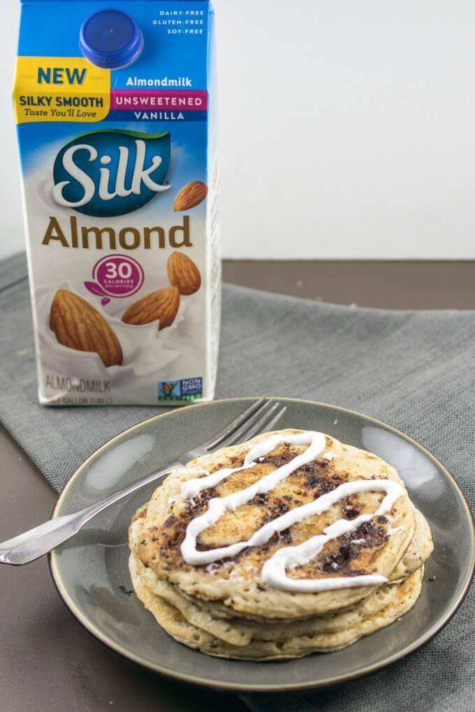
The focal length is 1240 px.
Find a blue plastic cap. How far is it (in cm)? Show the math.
Pixel: (110, 39)
Endpoints: (79, 31), (142, 46)
Apparent size = √((142 − 79)² + (46 − 31)²) = 65 px
Actual size ≈ 3.3 cm
Distance = focal length × actual size / apparent size = 1240 × 3.3 / 65 = 63.0 cm
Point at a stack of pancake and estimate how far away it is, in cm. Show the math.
Pixel: (286, 549)
Endpoints: (130, 564), (429, 532)
Apparent size = √((429 − 130)² + (564 − 532)²) = 301 px
Actual size ≈ 13.1 cm
Distance = focal length × actual size / apparent size = 1240 × 13.1 / 301 = 54.0 cm
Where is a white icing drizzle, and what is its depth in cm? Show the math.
Pixel: (284, 521)
Endpoints: (179, 497), (389, 509)
Apparent size = √((389 − 179)² + (509 − 497)²) = 210 px
Actual size ≈ 9.2 cm
Distance = focal length × actual size / apparent size = 1240 × 9.2 / 210 = 54.3 cm
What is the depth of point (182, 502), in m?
0.562
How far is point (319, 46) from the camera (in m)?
0.877
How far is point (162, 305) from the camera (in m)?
0.698
